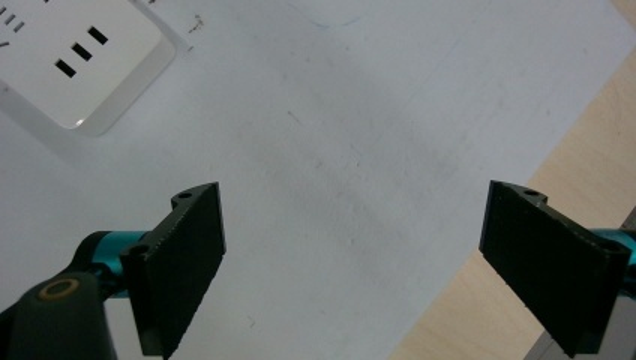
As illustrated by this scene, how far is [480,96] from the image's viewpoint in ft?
0.85

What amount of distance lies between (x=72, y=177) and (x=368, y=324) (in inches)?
9.36

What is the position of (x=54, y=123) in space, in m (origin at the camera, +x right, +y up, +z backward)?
(-0.179, 0.038, -0.221)

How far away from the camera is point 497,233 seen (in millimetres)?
96

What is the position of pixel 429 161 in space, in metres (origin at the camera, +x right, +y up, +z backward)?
(0.088, 0.014, -0.257)

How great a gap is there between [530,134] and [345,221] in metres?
0.17

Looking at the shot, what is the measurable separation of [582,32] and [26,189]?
0.44 meters

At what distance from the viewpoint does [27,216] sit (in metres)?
0.22

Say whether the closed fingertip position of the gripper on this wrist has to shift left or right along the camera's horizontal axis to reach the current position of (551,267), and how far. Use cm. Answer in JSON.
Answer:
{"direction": "right", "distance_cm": 4.5}

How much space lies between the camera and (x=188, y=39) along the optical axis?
232mm

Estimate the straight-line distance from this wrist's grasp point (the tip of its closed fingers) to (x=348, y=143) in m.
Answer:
0.14

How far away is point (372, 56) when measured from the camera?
24.9 centimetres

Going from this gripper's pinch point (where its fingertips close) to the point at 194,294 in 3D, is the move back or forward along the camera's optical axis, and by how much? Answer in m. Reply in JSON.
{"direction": "back", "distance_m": 0.032}

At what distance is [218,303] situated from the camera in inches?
9.29

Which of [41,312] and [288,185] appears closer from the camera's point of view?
[41,312]

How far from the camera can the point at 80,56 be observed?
19.9 centimetres

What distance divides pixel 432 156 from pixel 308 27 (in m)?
0.14

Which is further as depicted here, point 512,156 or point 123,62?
point 512,156

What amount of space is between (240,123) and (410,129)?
0.423ft

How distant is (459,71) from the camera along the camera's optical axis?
0.26 meters

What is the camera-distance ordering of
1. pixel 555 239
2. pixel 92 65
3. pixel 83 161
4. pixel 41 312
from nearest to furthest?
pixel 41 312 → pixel 555 239 → pixel 92 65 → pixel 83 161

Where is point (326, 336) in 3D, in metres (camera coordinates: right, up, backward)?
(0.007, -0.120, -0.248)

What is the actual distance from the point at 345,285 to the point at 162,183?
0.15 meters

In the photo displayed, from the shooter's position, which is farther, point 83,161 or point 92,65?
point 83,161

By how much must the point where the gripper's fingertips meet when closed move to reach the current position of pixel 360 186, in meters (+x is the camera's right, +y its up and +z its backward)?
(0.024, 0.001, -0.137)

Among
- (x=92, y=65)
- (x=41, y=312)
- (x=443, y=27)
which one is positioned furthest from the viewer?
(x=443, y=27)

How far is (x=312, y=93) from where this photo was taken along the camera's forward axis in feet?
0.80
